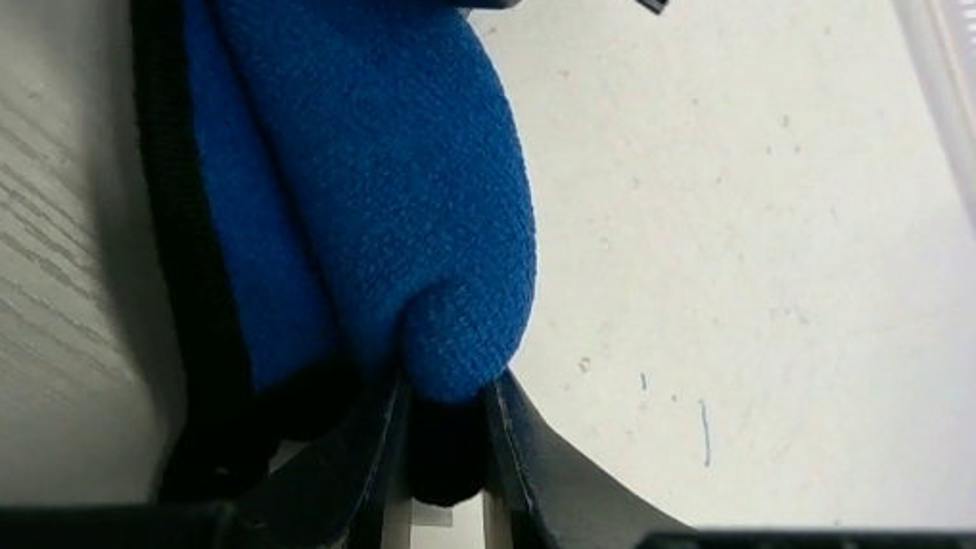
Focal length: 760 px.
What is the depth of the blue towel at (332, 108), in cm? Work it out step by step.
Physical size ~ 5.3 cm
Opposite edges: (196, 133), (496, 79)
Size in the image = sqrt((496 - 196)**2 + (133 - 79)**2) = 305 px
Depth = focal length * physical size / size in the image = 760 * 5.3 / 305 = 13.2 cm
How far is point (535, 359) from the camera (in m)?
0.202
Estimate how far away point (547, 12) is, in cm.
20.4
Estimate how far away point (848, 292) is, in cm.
35.5
